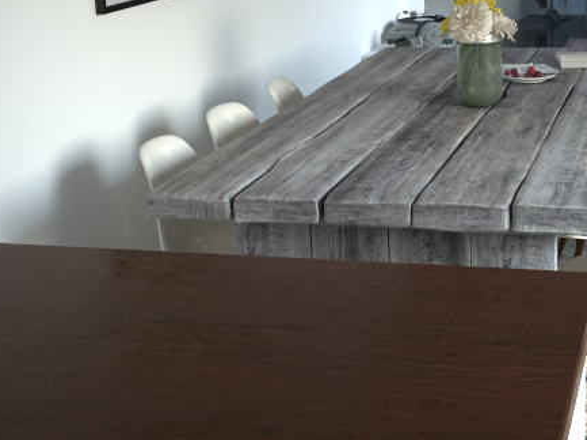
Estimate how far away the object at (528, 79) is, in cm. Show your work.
Endpoints: (502, 71), (556, 76)
Actual size ≈ 19.3 cm
Size in the image = √((556 - 502)² + (76 - 71)²) = 54 px
Focal length ≈ 1200 px
Distance from the camera = focal length × actual size / size in the image = 1200 × 19.3 / 54 = 428.9 cm
